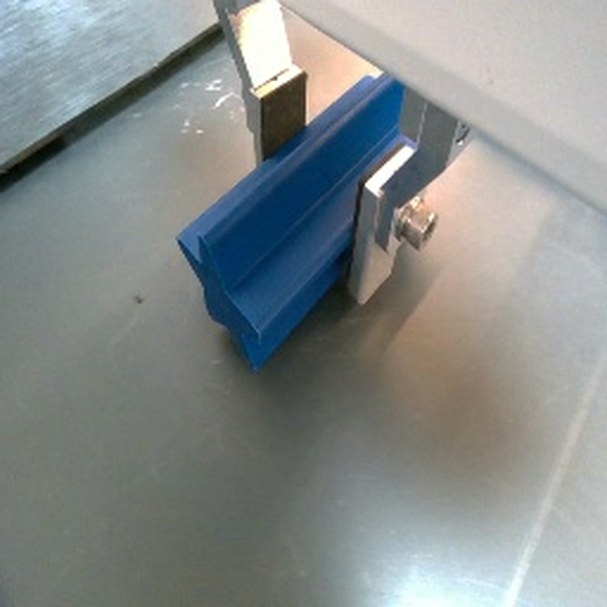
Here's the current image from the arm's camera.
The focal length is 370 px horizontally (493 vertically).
From this vantage point, how far off is the spot at pixel (143, 143) in m?
Answer:
0.204 m
From this vantage point, how far off is the spot at pixel (361, 271) in m?
Answer:
0.129 m
From this vantage point, how far off is the spot at pixel (463, 205) in m?
Answer:
0.171 m
From this vantage point, how far off is the spot at pixel (88, 126) in m?
Answer:
0.213 m
From this vantage point, how far off is the spot at pixel (444, 205) in m?
Answer:
0.172 m
From this vantage point, how far off is the spot at pixel (475, 572) in m?
Answer:
0.104 m
